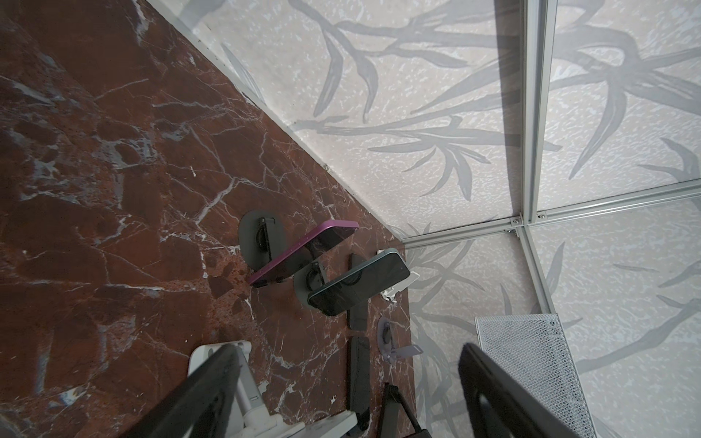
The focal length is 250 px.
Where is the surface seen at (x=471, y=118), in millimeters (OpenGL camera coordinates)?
(231, 176, -466)

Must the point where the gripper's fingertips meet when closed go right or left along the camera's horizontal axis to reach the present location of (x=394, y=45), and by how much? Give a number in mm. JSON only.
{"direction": "right", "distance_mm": 66}

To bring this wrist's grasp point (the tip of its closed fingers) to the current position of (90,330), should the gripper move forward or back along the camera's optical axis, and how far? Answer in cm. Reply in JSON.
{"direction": "forward", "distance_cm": 9.7}

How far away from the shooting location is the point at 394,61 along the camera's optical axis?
377mm

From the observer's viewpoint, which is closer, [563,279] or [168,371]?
[168,371]

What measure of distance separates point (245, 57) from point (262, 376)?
422mm

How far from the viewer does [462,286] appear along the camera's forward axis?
2.596 feet

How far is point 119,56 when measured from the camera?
0.246 metres

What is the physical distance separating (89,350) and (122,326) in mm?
22

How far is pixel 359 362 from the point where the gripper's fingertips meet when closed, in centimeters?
44.2

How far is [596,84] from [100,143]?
2.186 feet

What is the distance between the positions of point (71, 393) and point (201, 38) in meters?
0.397

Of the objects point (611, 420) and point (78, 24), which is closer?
point (78, 24)

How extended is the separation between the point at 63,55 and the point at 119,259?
0.170m

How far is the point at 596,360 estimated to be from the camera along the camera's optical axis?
1.897 ft

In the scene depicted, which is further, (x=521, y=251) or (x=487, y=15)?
(x=521, y=251)

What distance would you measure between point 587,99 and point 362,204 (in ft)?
1.576

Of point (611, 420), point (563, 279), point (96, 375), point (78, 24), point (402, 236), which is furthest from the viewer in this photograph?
point (402, 236)

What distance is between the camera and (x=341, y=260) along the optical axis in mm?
514

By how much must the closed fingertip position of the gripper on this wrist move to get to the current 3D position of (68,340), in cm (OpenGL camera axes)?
(-20.6, -3.4, -8.7)

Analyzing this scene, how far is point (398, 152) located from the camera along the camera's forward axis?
1.794ft

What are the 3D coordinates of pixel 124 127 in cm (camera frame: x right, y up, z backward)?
(-21.7, 8.2, -23.7)

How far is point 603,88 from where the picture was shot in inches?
15.93

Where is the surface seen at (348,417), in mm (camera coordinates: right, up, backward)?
(-1, -149, -196)

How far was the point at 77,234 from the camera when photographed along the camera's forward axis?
0.642 ft

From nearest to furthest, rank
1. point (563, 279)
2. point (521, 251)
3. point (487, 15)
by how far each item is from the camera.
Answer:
1. point (487, 15)
2. point (563, 279)
3. point (521, 251)

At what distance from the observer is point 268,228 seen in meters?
0.346
